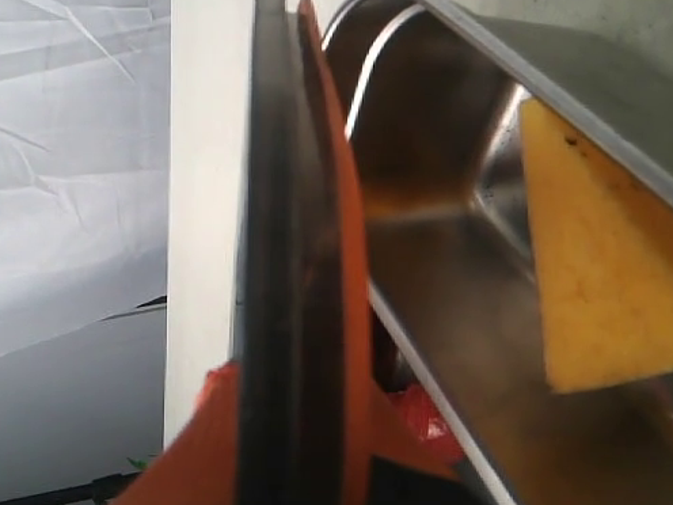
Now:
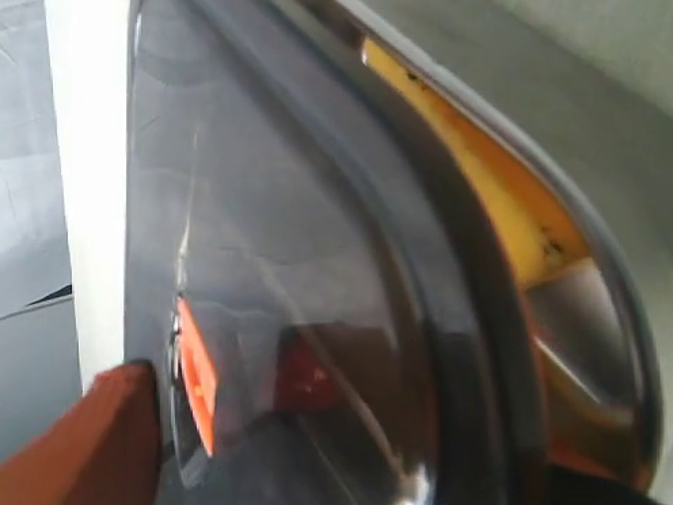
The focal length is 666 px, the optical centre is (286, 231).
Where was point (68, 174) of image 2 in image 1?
[175, 192]
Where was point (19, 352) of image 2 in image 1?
[106, 354]
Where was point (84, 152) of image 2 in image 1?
[194, 173]
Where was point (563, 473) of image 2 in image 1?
on the gripper
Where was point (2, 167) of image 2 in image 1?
[113, 180]
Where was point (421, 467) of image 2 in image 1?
moved
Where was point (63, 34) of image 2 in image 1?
[185, 60]
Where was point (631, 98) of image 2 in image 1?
out of view
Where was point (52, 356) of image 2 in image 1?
[136, 361]
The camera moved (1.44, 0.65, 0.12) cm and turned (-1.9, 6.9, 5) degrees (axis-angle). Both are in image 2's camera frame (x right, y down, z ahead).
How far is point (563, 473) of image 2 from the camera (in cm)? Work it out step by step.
In image 1: it moves with the camera, so can't triangulate
Depth ~ 7.9 cm
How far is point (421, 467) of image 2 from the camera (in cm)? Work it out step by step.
In image 1: it moved, so can't triangulate
Depth ~ 8.1 cm
